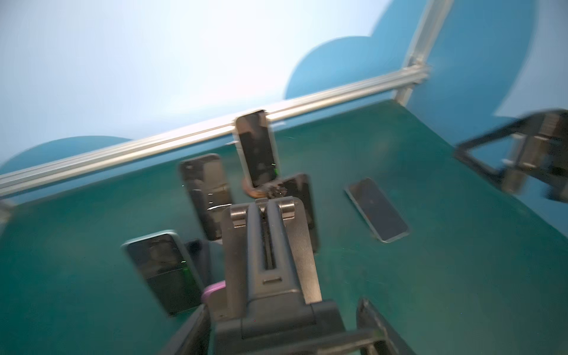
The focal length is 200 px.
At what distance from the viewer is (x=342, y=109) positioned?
630 mm

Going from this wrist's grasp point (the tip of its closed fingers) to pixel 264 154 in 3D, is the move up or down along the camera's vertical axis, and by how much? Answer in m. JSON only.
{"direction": "up", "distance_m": 0.127}

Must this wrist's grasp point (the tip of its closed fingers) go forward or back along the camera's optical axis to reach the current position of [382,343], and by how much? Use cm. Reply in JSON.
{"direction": "back", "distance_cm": 2.6}

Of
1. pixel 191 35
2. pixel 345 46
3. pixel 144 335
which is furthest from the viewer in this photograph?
pixel 345 46

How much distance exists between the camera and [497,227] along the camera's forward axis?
15.90 inches

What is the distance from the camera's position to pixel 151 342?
0.325 metres

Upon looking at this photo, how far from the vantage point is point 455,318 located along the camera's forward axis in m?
0.322

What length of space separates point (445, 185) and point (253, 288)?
0.556 m

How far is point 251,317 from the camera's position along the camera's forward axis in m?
0.079

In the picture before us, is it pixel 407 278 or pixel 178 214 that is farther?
pixel 178 214

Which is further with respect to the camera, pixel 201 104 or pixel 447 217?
pixel 201 104

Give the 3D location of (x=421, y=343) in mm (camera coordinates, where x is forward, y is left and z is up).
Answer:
(306, -219, -212)

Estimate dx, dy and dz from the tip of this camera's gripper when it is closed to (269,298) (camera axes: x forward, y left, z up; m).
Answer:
(-0.009, 0.003, 0.010)

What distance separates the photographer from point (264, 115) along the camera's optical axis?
364mm

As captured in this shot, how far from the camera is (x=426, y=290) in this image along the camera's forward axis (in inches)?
13.66

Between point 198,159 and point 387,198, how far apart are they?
1.339 ft

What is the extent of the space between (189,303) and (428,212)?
1.640 feet

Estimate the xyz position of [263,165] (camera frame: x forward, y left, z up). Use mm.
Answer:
(405, 34, 57)

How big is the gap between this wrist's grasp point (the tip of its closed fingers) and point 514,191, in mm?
252

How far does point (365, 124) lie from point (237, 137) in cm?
43.1

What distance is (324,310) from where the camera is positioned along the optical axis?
3.15 inches

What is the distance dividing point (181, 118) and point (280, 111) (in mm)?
253

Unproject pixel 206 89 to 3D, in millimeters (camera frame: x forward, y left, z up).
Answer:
(474, 174, 238)

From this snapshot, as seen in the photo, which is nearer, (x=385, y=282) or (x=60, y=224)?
(x=385, y=282)

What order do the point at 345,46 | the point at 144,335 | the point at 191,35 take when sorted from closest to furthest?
the point at 144,335
the point at 191,35
the point at 345,46

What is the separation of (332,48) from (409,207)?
401mm

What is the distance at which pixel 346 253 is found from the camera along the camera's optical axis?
39.0 cm
